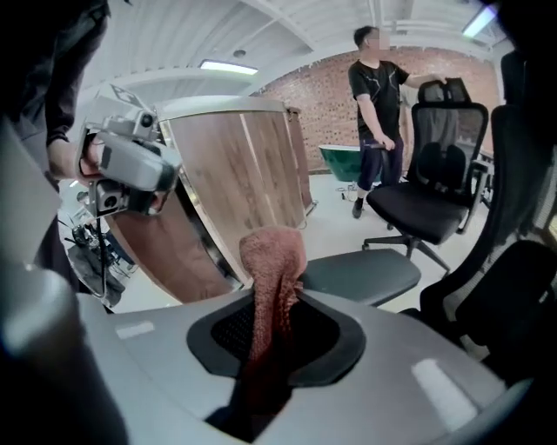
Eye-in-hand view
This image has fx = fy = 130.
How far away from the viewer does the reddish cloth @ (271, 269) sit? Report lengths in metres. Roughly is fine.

0.10 m

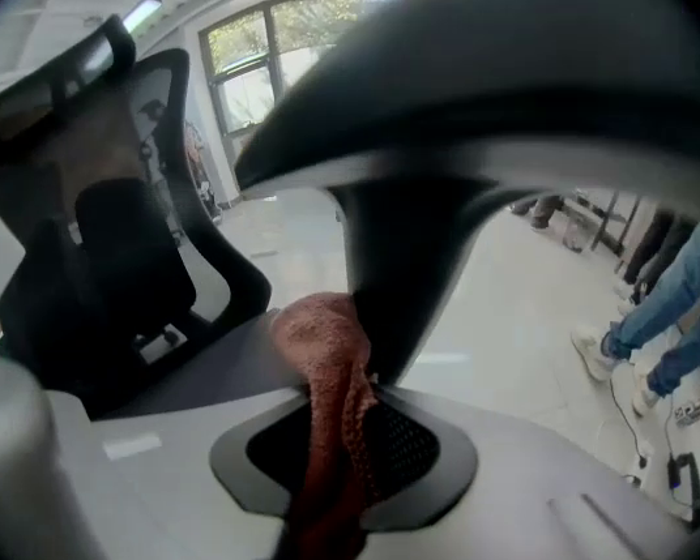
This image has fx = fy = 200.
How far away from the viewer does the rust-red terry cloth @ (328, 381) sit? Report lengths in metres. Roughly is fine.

0.09 m

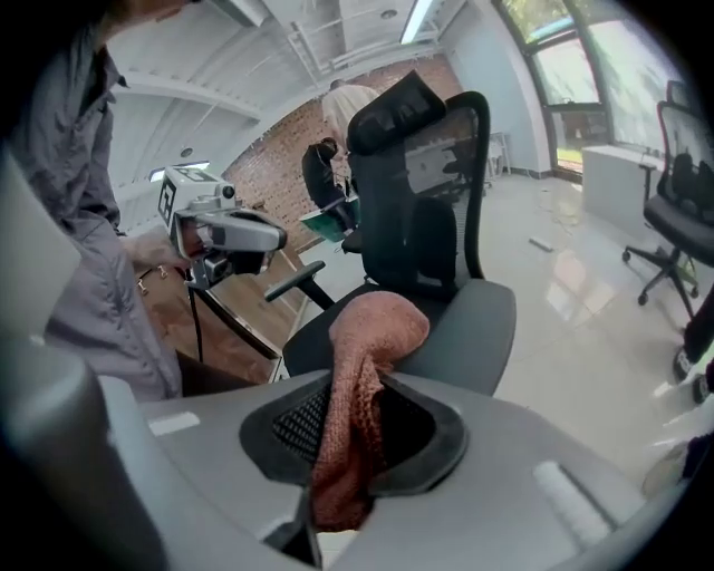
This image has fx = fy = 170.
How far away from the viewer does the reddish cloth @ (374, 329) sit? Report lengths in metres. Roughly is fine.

0.10 m

